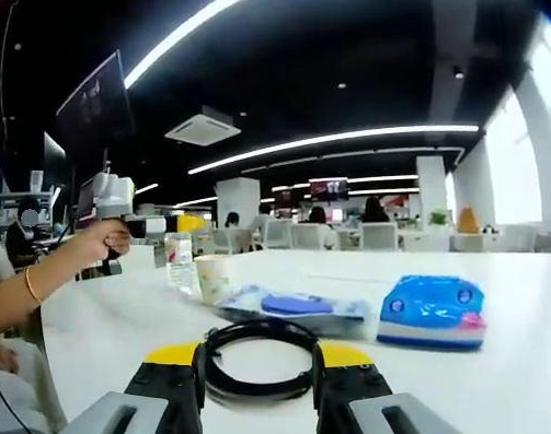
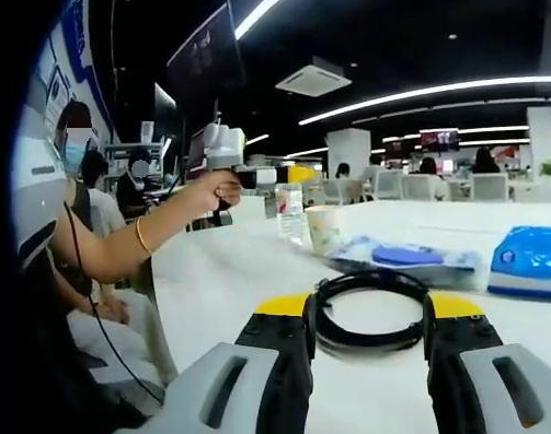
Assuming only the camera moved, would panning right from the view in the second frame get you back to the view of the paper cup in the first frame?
Yes.
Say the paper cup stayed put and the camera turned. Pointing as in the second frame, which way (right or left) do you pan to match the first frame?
Right.
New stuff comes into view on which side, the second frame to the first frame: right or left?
Right.
